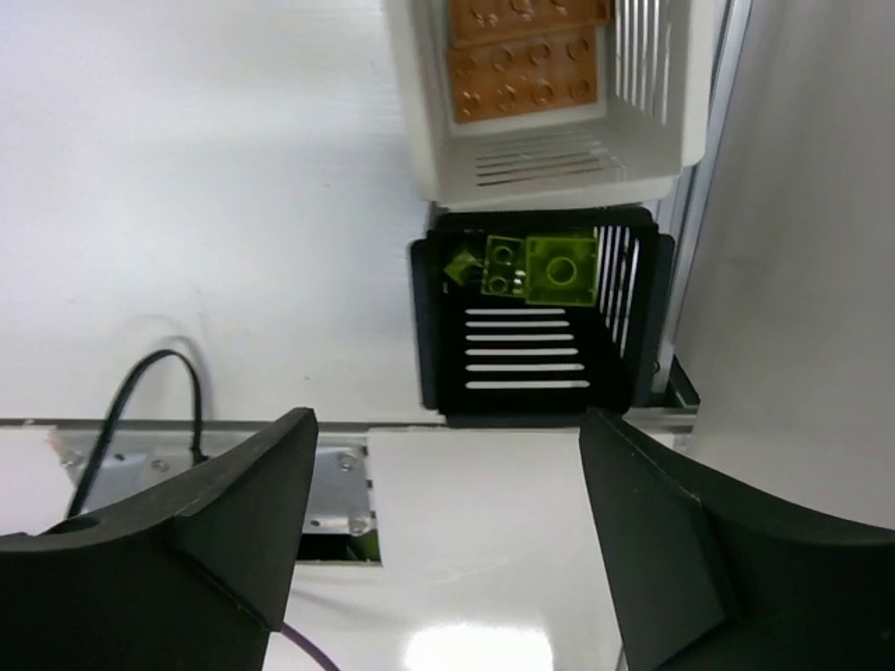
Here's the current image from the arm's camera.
Which vertical line of a 3x3 composition grid lies closer to the white slotted bin seen at (x=617, y=150): right or left?
a. right b. left
a

To get the white slotted bin seen at (x=617, y=150) out of the picture by the shortest sideways route, do I slide it left or right?
a. right b. left
a

